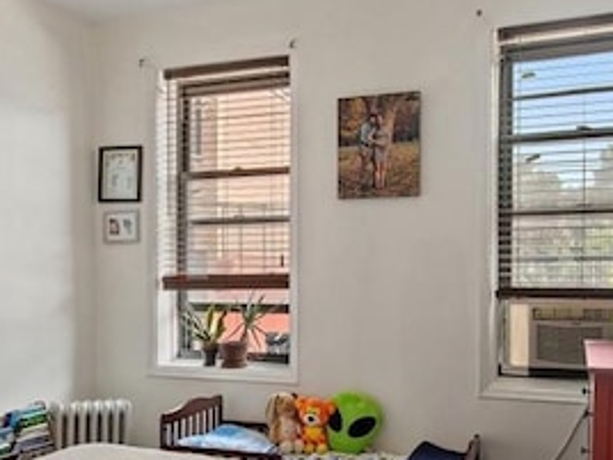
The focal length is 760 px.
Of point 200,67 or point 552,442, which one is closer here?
point 552,442

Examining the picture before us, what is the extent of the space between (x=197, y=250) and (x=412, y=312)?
49.7 inches

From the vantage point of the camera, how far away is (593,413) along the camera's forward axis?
2.30 m

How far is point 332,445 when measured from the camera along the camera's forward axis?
370cm

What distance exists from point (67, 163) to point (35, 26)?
730 millimetres

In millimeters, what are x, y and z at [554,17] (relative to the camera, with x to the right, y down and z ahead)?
(1077, -936, 3709)

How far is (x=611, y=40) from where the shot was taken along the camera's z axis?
3.74 m

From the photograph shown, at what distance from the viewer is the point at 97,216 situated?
432cm

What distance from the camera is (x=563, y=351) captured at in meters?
3.67

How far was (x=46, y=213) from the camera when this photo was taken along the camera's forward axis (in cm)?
393

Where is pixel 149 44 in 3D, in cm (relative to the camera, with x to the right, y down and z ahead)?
(-89, -104, 429)

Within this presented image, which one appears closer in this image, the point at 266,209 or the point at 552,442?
the point at 552,442

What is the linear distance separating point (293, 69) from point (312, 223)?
79cm

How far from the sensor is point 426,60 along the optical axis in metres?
3.84

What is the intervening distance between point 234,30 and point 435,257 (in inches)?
62.9

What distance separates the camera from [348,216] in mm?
3900

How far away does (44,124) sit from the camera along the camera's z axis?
13.0 ft

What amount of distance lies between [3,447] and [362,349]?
5.94ft

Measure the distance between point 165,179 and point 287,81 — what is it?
854mm

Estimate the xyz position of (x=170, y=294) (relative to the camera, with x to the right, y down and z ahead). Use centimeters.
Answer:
(-79, 37, 428)
